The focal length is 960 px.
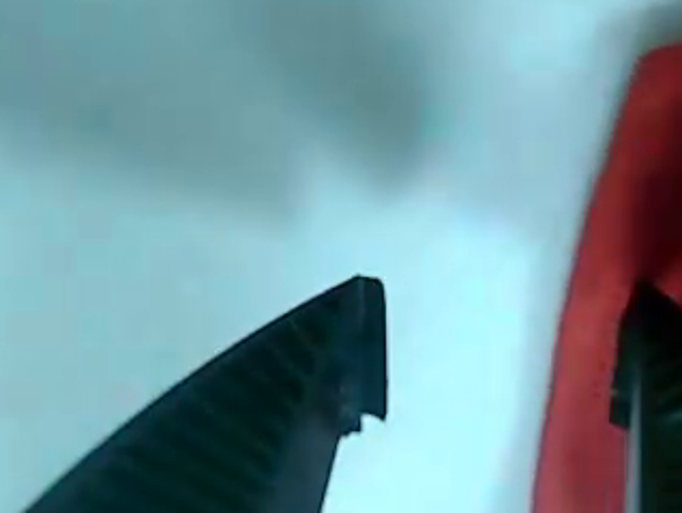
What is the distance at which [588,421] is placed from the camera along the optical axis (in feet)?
0.470

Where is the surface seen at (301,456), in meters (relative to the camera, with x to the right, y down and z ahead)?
(-0.004, 0.021, 0.106)

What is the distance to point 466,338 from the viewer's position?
0.465 feet

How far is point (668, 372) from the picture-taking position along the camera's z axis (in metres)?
0.107

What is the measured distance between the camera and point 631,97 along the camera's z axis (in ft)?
0.392

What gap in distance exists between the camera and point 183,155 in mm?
131

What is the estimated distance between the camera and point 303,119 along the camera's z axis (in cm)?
12.7

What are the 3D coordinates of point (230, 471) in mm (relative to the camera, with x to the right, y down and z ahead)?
(-11, 21, 98)

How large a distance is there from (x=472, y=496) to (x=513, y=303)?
3.7 cm

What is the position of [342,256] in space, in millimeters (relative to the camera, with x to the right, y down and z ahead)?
(0, 0, 137)

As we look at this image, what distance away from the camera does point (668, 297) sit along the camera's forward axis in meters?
0.122

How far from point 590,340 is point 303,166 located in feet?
0.157

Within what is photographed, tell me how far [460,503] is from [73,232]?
2.87 inches

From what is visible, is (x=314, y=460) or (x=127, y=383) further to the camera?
(x=127, y=383)

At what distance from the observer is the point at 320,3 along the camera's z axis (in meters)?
0.119

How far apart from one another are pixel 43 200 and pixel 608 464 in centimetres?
9.0

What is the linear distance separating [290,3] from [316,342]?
0.137ft

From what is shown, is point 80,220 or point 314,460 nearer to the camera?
point 314,460

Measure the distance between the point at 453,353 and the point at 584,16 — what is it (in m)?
0.054

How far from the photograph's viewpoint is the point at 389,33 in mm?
120
